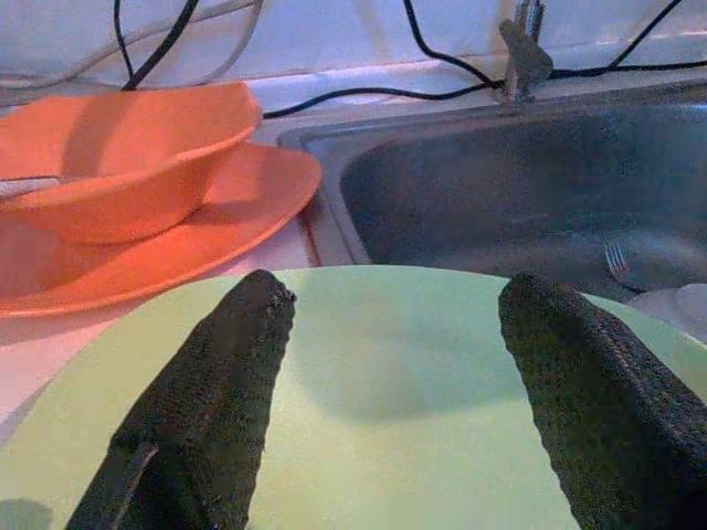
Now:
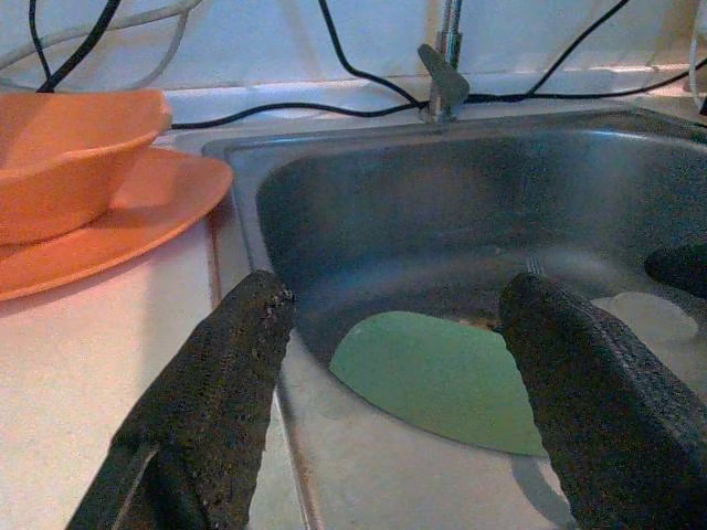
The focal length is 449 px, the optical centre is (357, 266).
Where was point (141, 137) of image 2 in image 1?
[236, 136]
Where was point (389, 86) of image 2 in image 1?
[461, 66]
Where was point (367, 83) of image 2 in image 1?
[438, 63]
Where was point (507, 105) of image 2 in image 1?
[588, 80]
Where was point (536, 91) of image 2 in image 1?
[620, 63]
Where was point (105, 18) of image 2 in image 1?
[186, 12]
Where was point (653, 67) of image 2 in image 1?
out of view
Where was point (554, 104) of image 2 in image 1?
[638, 77]
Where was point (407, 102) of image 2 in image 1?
[479, 82]
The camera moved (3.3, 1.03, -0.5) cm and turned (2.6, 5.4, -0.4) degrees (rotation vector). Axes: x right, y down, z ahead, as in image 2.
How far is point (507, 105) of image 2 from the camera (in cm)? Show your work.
Same point in image 1: (588, 80)
Lens distortion: small
Without the rotation = (588, 80) rotated by (-2.6, -5.4, 0.4) degrees = (535, 112)
Shift in x = 535 - 507 = 28 px
Pixels from centre = 535 - 357 = 178 px
Depth = (focal length * move right - pixels from centre * move ahead) / shift = (449 * 3.3 - 178 * (-0.5)) / 28 = (1481.7 - (-89)) / 28 = 1570.7 / 28 = 56.1 cm
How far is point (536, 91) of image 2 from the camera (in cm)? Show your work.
Same point in image 1: (620, 63)
Lens distortion: small
Without the rotation = (620, 63) rotated by (-2.6, -5.4, 0.4) degrees = (563, 98)
Shift in x = 563 - 536 = 27 px
Pixels from centre = 563 - 357 = 206 px
Depth = (focal length * move right - pixels from centre * move ahead) / shift = (449 * 3.3 - 206 * (-0.5)) / 27 = (1481.7 - (-103)) / 27 = 1584.7 / 27 = 58.7 cm
